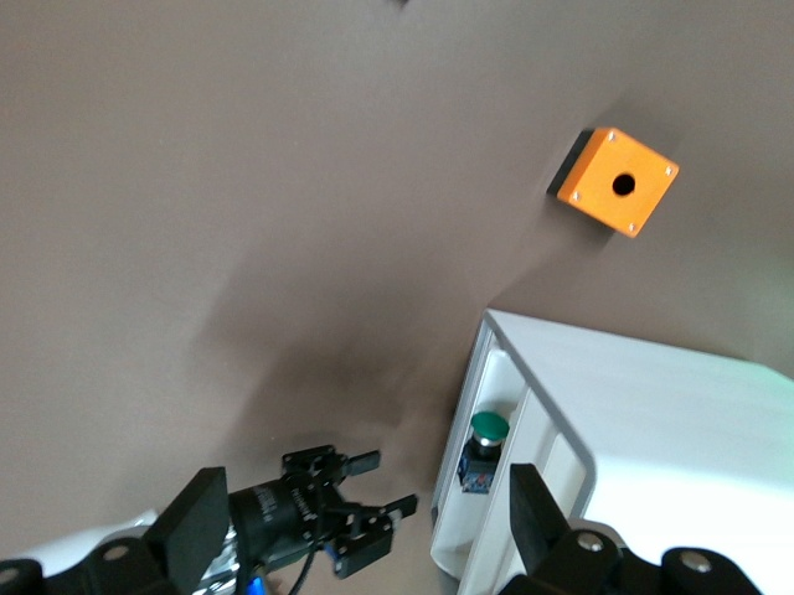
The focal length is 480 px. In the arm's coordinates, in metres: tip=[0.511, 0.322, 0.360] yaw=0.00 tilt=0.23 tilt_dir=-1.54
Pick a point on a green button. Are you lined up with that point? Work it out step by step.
Green button: at (489, 424)
Where the gripper would land: (383, 240)
Offset right in the picture ~ 0.100 m
Offset up in the picture ~ -0.156 m
Picture right, in the arm's axes = (cos(yaw), sin(yaw)) = (cos(0.00), sin(0.00)) = (1.000, 0.000)
Picture up, in the arm's axes = (-sin(yaw), cos(yaw)) = (0.000, 1.000)
Move = offset right * picture right + offset up * picture up = 0.100 * (1.000, 0.000) + (-0.156) * (0.000, 1.000) = (0.100, -0.156) m
Goal = tip + move = (0.511, 0.322) + (0.100, -0.156) = (0.611, 0.166) m
Length of the move = sqrt(0.100**2 + (-0.156)**2) = 0.185 m
Lined up (within 0.02 m)? 0.185 >= 0.02, so no
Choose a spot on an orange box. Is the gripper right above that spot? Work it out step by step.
Orange box: at (615, 182)
Where the gripper would land: (383, 240)
Offset right in the picture ~ 0.214 m
Offset up in the picture ~ 0.063 m
Picture right, in the arm's axes = (cos(yaw), sin(yaw)) = (cos(0.00), sin(0.00)) = (1.000, 0.000)
Picture up, in the arm's axes = (-sin(yaw), cos(yaw)) = (0.000, 1.000)
Move = offset right * picture right + offset up * picture up = 0.214 * (1.000, 0.000) + 0.063 * (0.000, 1.000) = (0.214, 0.063) m
Goal = tip + move = (0.511, 0.322) + (0.214, 0.063) = (0.725, 0.385) m
Length of the move = sqrt(0.214**2 + 0.063**2) = 0.223 m
Lined up (within 0.02 m)? 0.223 >= 0.02, so no
